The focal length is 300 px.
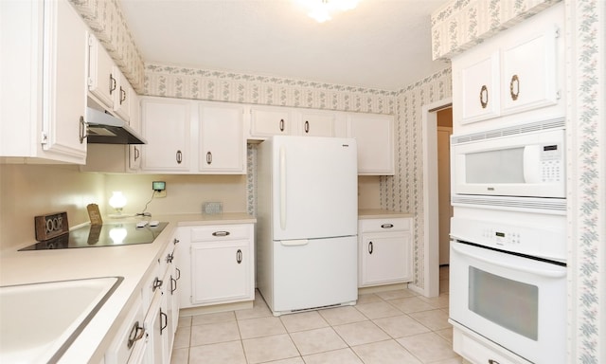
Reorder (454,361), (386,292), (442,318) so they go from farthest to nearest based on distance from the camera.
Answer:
1. (386,292)
2. (442,318)
3. (454,361)

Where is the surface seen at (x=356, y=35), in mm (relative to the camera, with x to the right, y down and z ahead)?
(389, -1063, 2203)

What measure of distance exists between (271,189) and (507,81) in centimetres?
180

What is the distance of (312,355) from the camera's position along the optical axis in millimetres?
2014

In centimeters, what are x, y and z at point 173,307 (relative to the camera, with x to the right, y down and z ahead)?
(-88, 85, 207)

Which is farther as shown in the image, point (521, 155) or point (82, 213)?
point (82, 213)

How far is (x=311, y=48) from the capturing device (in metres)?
2.41

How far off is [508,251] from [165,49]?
272cm

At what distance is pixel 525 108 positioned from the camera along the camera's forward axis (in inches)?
56.7

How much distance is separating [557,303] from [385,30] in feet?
6.10

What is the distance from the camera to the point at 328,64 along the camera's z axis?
2.75 m

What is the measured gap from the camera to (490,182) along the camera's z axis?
1634 mm

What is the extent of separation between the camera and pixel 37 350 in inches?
33.0

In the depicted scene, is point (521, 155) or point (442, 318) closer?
point (521, 155)

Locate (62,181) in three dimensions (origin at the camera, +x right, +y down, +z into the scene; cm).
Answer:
(-151, 0, 191)

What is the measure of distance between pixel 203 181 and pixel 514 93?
268 cm

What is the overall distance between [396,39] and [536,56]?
3.49 feet

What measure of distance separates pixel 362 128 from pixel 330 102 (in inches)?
17.6

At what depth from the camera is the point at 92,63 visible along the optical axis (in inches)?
56.6

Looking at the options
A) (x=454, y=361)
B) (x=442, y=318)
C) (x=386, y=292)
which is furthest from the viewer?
(x=386, y=292)

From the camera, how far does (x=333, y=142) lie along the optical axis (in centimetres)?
273

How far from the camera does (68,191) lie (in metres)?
1.99

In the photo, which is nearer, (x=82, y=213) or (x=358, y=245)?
(x=82, y=213)
